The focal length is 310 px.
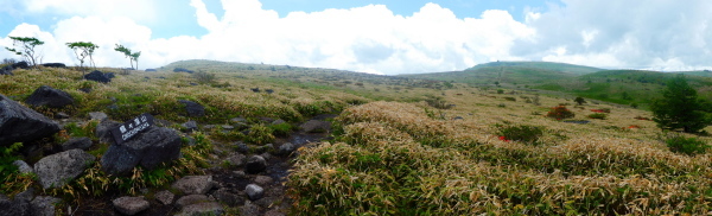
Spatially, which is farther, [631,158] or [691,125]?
[691,125]

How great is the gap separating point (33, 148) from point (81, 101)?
8.13 m

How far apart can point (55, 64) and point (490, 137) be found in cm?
5541

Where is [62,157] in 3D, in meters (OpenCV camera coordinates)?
(-7.12, 1.19, 7.43)

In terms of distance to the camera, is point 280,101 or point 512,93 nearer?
point 280,101

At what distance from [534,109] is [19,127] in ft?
156

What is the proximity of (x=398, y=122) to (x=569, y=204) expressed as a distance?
9.33m

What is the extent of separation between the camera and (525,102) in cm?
5334

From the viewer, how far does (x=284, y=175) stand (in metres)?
10.1

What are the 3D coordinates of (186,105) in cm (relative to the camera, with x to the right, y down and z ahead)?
(-963, -17, 1744)

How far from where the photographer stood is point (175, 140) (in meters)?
8.79

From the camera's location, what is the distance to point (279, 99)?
89.1 ft

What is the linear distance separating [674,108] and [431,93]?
1674 inches

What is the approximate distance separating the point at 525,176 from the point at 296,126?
12.6m

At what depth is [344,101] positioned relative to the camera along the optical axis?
32.8 metres

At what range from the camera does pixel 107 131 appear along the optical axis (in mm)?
9844

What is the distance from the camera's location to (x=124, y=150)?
25.7 feet

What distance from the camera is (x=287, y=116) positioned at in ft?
66.1

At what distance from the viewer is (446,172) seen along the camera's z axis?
827cm

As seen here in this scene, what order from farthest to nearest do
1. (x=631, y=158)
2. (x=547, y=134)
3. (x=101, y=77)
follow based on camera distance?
(x=101, y=77) > (x=547, y=134) > (x=631, y=158)

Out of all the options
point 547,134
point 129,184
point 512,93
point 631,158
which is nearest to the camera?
point 129,184

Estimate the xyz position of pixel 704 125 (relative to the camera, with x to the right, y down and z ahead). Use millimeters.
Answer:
(25714, 1270, 22609)
